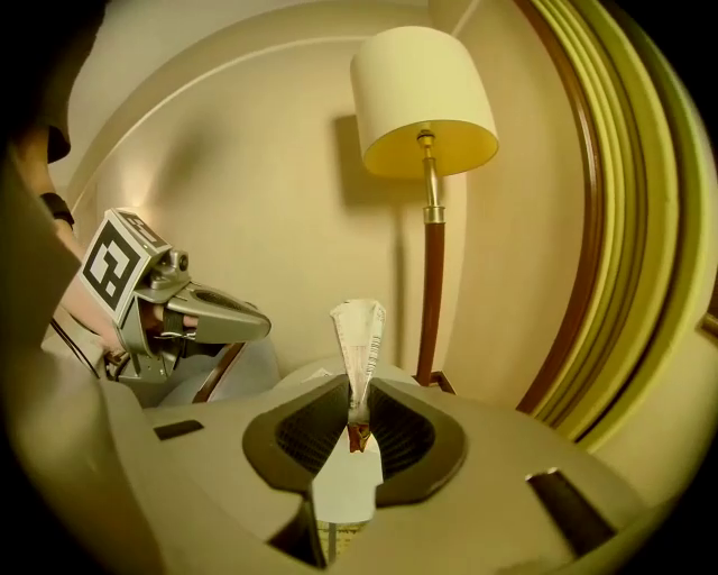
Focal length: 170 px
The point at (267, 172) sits 61 cm from the camera.
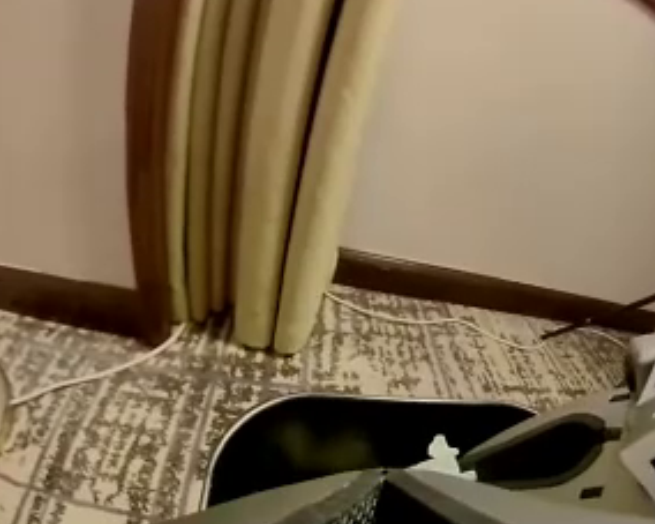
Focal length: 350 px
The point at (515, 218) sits 82 cm from the camera.
